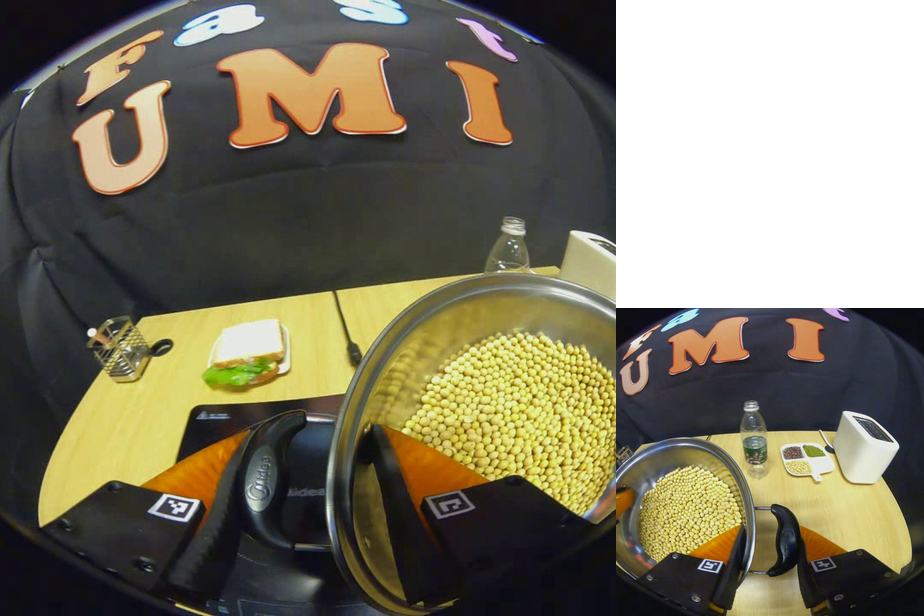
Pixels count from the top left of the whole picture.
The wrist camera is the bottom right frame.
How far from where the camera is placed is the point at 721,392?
0.54 metres

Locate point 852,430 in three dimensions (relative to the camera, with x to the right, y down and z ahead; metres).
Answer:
(0.226, -0.104, 0.341)

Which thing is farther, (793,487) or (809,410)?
(809,410)

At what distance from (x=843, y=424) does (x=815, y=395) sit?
246 millimetres

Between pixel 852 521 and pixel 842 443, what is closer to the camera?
pixel 852 521

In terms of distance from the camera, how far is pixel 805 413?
0.62m

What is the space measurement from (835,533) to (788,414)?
1.865 feet

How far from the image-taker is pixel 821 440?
0.57 metres

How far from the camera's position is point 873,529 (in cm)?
24.0

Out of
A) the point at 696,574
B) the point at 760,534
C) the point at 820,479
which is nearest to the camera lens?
the point at 696,574

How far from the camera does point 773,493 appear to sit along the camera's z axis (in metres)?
0.36

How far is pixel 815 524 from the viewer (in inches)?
10.98

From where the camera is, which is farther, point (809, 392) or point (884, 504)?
point (809, 392)

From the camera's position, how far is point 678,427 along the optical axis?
1.952 ft

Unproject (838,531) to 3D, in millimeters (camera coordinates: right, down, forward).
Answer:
(155, 168, 256)

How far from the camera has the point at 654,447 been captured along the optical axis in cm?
19.3

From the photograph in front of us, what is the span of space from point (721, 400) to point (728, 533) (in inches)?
24.80

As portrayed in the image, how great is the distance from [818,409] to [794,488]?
0.46 m

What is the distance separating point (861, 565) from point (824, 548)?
0.04 m

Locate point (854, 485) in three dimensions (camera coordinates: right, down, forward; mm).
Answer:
(246, 70, 364)

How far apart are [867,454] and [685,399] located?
0.73m

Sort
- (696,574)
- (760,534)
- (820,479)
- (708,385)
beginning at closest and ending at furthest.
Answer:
(696,574) → (760,534) → (820,479) → (708,385)

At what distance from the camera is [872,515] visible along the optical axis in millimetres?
274
